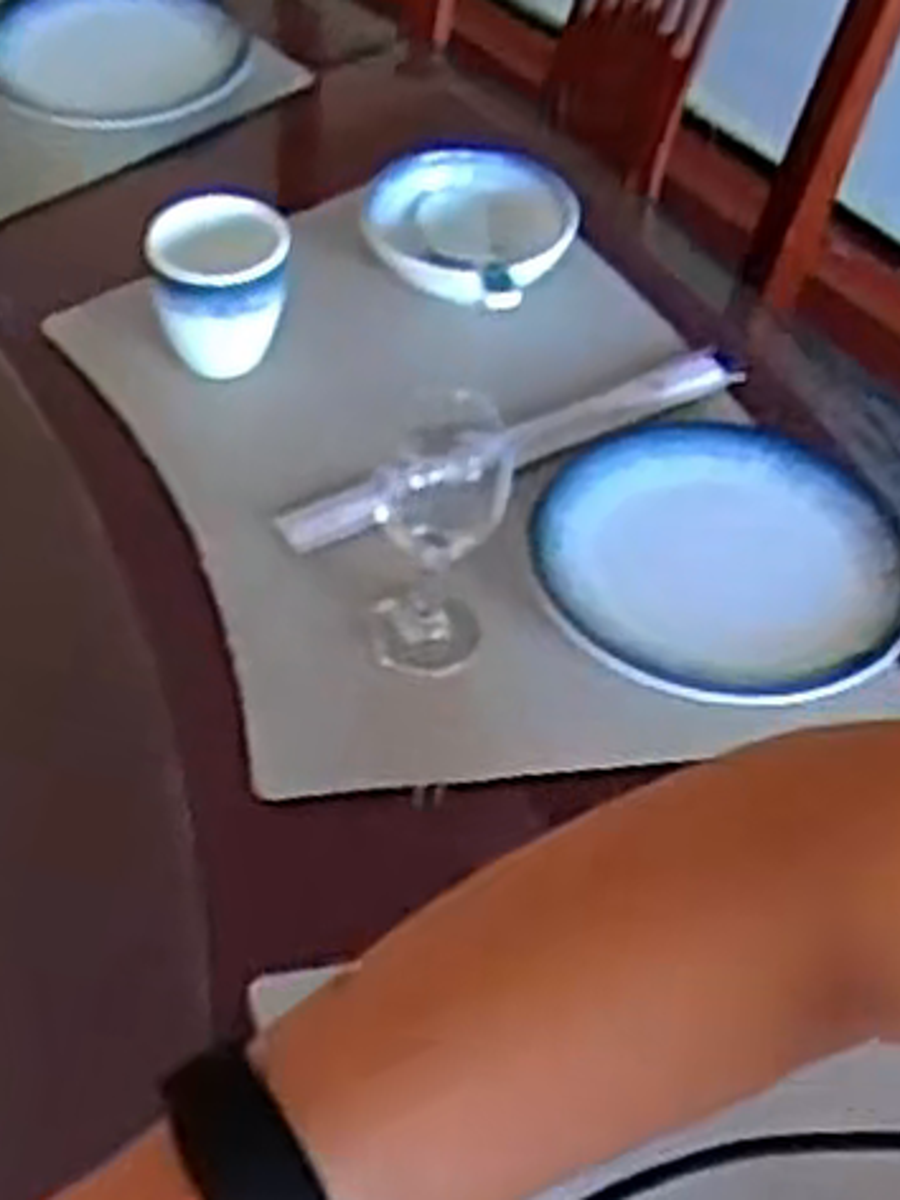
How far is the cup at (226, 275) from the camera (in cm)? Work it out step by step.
Edge pixels: (217, 191), (217, 381)
Physical size ≈ 10.0 cm
Size in pixels = 381 - 191 = 190 px
Focal length ≈ 1830 px
Depth = focal length × physical size / size in pixels = 1830 × 10.0 / 190 = 96.3 cm
